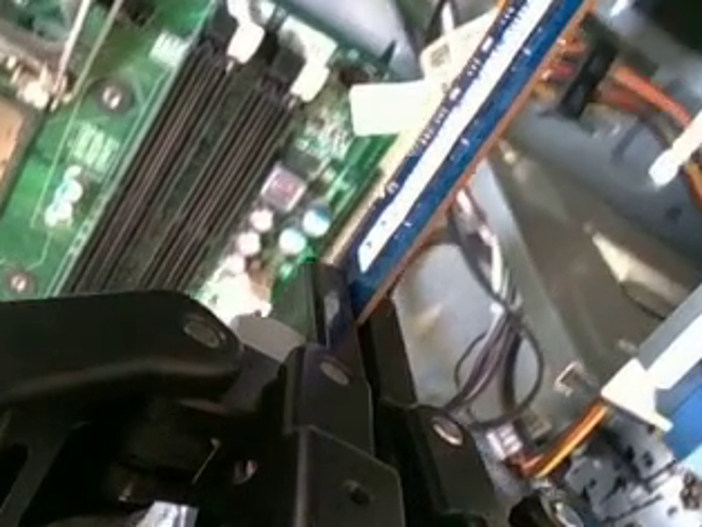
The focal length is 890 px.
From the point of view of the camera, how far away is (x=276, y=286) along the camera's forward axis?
29.7 cm

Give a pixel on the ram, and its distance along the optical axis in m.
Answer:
(488,72), 0.143 m

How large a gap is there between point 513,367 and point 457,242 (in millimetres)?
47

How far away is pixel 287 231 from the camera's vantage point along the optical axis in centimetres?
28.4

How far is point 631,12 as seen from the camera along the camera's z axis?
0.184 m

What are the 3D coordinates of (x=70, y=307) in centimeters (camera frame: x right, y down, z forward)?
(-3.2, 0.5, 9.9)

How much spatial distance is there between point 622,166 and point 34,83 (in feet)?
0.605

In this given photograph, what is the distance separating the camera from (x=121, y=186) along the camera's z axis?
10.84 inches

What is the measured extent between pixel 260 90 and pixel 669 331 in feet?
0.509

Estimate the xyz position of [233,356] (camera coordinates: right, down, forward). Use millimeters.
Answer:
(-15, 12, 112)

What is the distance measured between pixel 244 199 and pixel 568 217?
0.324 feet

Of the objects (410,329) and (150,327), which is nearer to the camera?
(150,327)

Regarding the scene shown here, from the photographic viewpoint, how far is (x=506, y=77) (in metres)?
0.139

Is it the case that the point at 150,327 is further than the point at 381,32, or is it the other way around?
the point at 381,32

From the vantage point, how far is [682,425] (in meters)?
0.149

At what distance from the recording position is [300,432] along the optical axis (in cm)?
10.0

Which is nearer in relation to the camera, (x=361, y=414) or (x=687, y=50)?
(x=361, y=414)

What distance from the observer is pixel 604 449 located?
1.158ft
